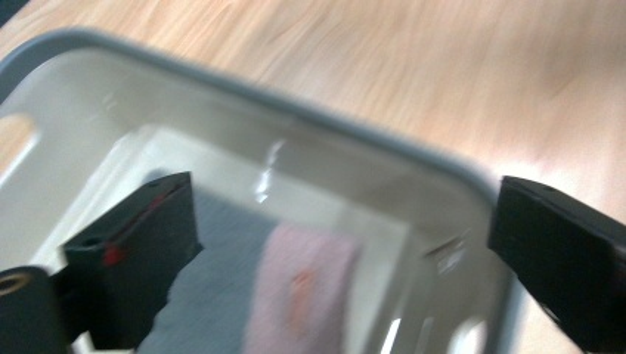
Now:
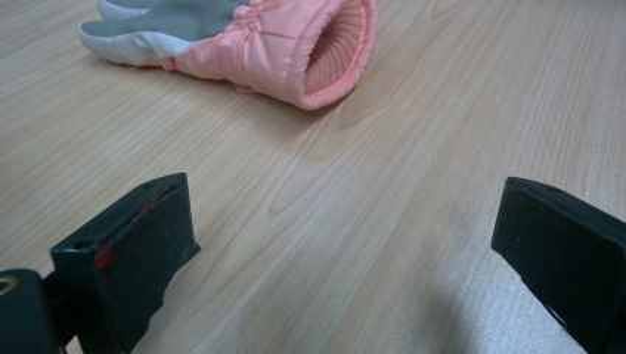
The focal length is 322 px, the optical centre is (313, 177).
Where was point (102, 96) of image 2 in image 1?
[357, 66]
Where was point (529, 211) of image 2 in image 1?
on the gripper
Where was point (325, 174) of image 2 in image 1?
[569, 114]
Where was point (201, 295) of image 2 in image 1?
hidden
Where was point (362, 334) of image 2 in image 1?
out of view
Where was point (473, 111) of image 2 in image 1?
out of view
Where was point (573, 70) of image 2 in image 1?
out of view
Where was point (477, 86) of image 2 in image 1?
out of view
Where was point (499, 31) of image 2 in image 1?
out of view
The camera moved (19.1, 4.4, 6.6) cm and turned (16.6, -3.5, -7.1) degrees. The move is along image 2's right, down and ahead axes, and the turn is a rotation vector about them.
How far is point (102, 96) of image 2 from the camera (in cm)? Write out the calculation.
Same point in image 1: (357, 66)
Lens distortion: small
Corrected for the turn = (357, 66) rotated by (-16.6, 3.5, 7.1) degrees = (382, 170)
Parallax in x = 382 − 102 = 280 px
Pixels from centre = 382 − 313 = 69 px
Depth = (focal length × move right − pixels from centre × move ahead) ÷ parallax = (322 × 19.1 − 69 × 6.6) ÷ 280 = (6150.2 − 455.4) ÷ 280 = 5694.8 ÷ 280 = 20.3 cm
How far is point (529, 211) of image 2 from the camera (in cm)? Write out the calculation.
Same point in image 1: it moves with the camera, so can't triangulate
Estimated depth ≈ 7.8 cm
